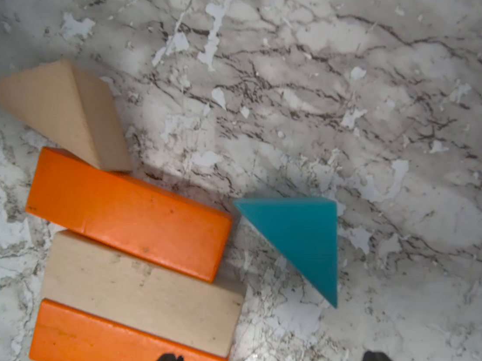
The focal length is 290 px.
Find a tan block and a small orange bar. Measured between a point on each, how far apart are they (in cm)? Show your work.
Tan block: pixel (101, 281), depth ≈ 13.1 cm
Small orange bar: pixel (80, 343), depth ≈ 13.3 cm
Offset in the image plane ≈ 2.9 cm
Depth offset = 13.3 - 13.1 = 0.2 cm
Straight-line distance = sqrt(offset in the image plane^2 + depth offset^2) = sqrt(2.9^2 + 0.2^2) = 2.9 cm
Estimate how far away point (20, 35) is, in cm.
13.6
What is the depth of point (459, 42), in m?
0.13
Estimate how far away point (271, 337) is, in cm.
14.6
